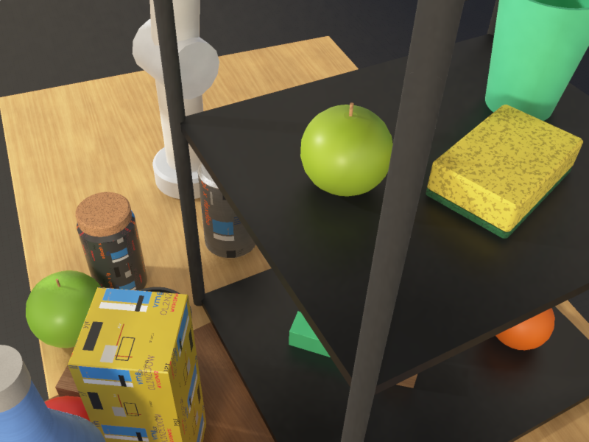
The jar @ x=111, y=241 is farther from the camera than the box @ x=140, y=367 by 221 mm.
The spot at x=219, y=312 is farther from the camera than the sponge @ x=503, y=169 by 246 mm.
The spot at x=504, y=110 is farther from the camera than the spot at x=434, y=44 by 315 mm.
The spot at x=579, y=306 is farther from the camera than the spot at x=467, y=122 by 1131 mm.
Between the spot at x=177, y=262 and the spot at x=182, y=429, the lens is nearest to the spot at x=182, y=429.
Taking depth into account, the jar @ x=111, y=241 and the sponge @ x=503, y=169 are 396 mm apart.
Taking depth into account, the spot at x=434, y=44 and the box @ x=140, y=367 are 318 mm apart.
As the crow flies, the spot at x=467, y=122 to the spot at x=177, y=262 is 390 mm.
